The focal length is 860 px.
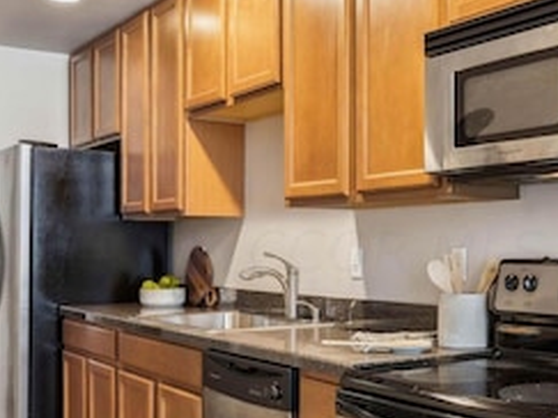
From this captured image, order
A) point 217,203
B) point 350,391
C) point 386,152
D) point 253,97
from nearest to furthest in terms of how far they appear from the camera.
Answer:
point 350,391
point 386,152
point 253,97
point 217,203

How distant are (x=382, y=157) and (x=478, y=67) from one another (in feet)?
1.73

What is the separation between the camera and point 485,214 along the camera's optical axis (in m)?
2.66

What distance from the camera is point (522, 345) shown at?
7.58ft

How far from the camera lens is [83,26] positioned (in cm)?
467

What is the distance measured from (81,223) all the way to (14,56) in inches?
50.7

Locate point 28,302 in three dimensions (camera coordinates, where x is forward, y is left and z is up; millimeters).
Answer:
(4398, 1205, -461)

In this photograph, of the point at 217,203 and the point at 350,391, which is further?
the point at 217,203

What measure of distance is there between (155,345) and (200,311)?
79 centimetres

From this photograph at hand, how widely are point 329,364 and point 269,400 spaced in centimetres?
36

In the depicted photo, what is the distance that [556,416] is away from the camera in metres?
1.51

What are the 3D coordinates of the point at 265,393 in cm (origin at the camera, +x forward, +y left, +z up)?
(252, 4, -54)

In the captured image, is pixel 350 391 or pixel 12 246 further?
pixel 12 246

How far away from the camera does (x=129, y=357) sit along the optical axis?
3.61m

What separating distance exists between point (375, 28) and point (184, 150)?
153 cm

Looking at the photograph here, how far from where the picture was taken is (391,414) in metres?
1.91

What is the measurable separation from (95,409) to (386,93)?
220cm

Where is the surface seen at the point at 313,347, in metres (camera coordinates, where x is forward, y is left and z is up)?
(2.52, -0.10, -0.41)

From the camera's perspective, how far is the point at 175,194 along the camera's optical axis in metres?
4.01

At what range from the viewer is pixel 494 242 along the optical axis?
2.61 meters

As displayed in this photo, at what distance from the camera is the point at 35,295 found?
4408 millimetres

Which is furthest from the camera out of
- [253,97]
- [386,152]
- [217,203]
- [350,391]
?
[217,203]

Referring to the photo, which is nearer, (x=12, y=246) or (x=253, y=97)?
(x=253, y=97)
